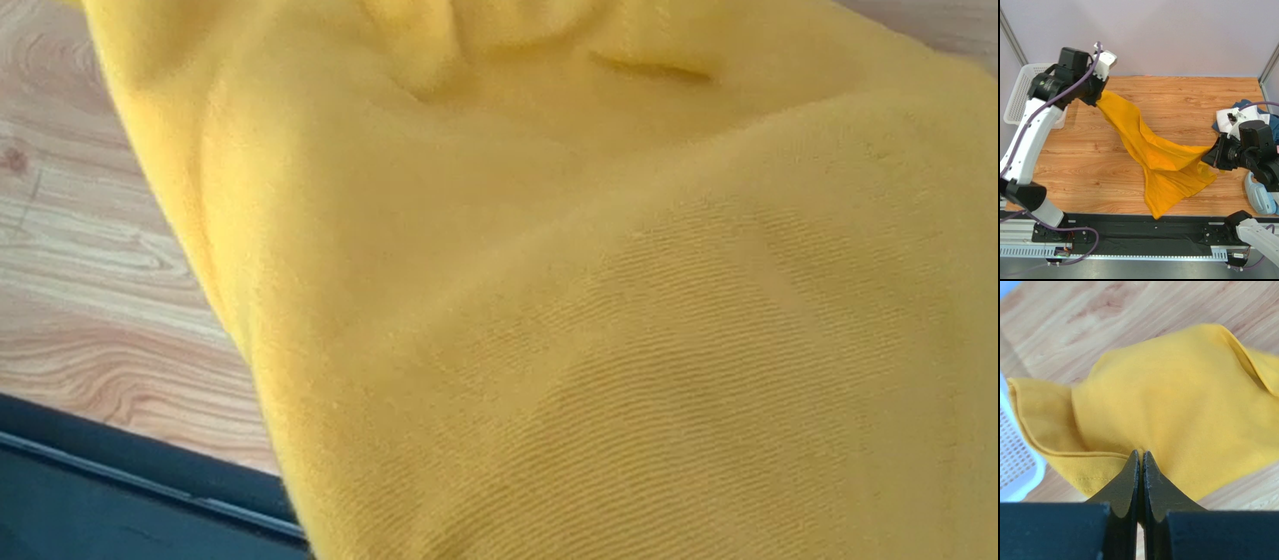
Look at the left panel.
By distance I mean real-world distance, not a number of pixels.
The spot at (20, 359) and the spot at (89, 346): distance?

roughly 4.8 centimeters

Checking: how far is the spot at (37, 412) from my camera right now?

53.3 centimeters from the camera.

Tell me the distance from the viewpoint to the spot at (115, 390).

Its depth is about 50.6 centimeters.

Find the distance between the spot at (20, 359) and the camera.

I'd estimate 53.0 centimeters.

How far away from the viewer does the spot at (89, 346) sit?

Its depth is about 51.0 centimeters.

